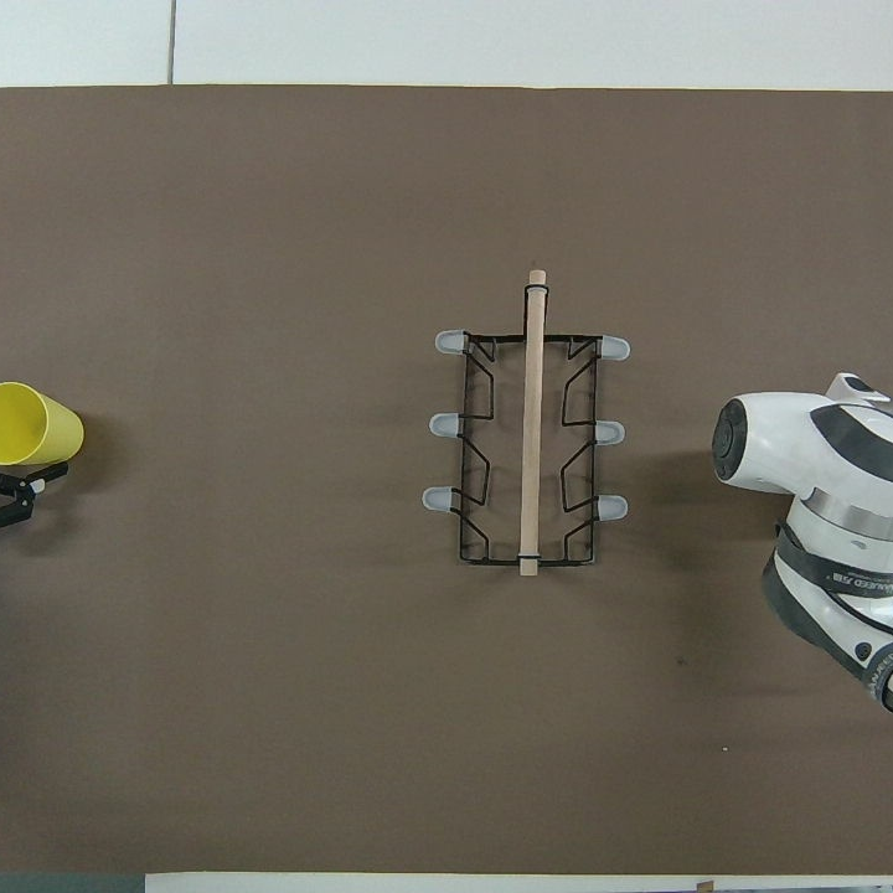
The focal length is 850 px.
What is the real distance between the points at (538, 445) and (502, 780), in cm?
35.3
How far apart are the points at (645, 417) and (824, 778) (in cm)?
38.9
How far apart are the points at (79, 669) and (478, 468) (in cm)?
43.3
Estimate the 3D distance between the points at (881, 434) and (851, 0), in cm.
56.0
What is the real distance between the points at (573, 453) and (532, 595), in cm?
14.8
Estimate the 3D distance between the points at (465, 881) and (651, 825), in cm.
18.5
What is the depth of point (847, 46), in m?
0.911
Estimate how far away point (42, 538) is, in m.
0.843
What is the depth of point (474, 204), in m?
0.886
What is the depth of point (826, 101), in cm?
89.6
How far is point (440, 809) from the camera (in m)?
0.815
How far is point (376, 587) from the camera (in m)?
0.843
